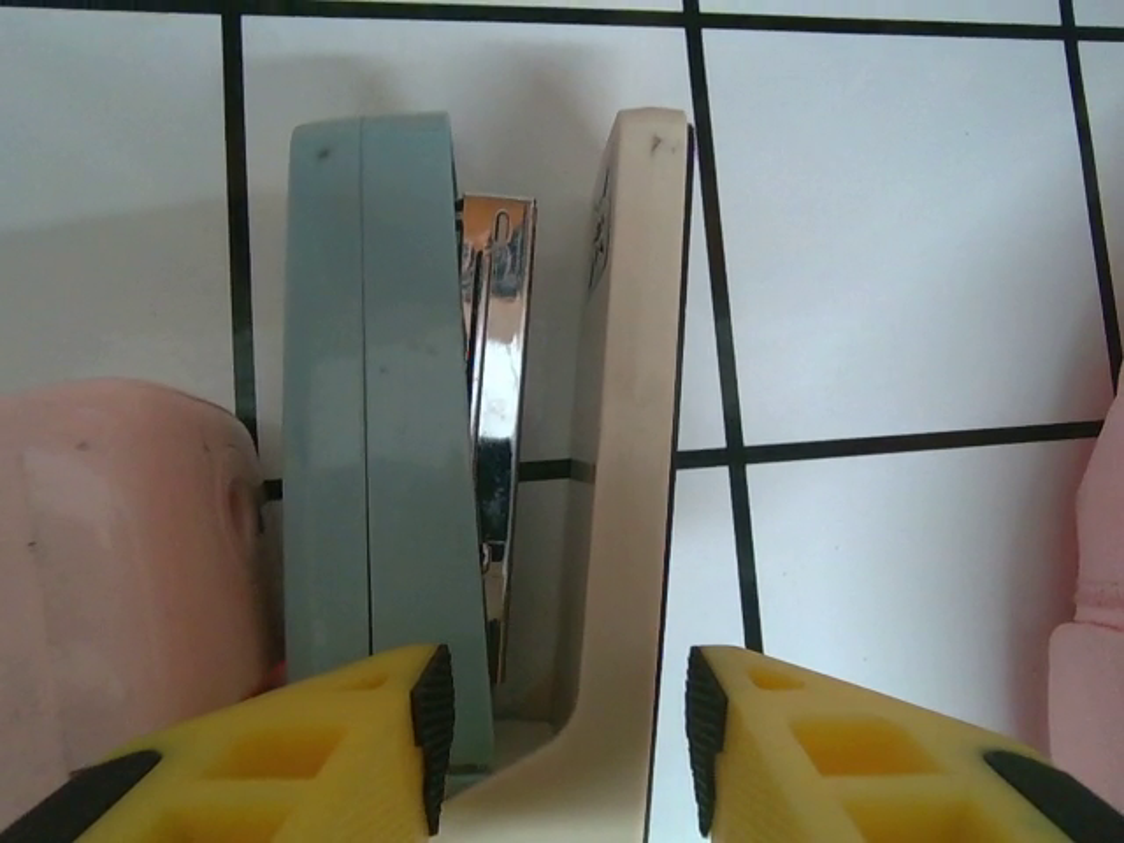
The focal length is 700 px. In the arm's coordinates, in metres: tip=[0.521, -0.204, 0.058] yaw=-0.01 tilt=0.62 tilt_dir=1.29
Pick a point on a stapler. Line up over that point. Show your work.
Stapler: pixel (378, 387)
Where the gripper would land: (556, 663)
Offset right in the image ≈ -0.027 m
Offset up in the image ≈ 0.042 m
Image right, in the arm's axes = (cos(yaw), sin(yaw)) = (cos(-0.01), sin(-0.01)) = (1.000, -0.010)
Image up, in the arm's axes = (-sin(yaw), cos(yaw)) = (0.010, 1.000)
Move = offset right × image right + offset up × image up = -0.027 × (1.000, -0.010) + 0.042 × (0.010, 1.000) = (-0.027, 0.042) m
Target = tip + move = (0.521, -0.204) + (-0.027, 0.042) = (0.494, -0.162) m
Distance to move = √((-0.027)² + 0.042²) = 0.050 m
Lined up before moving (within 0.02 m)? 0.050 ≥ 0.02, so no
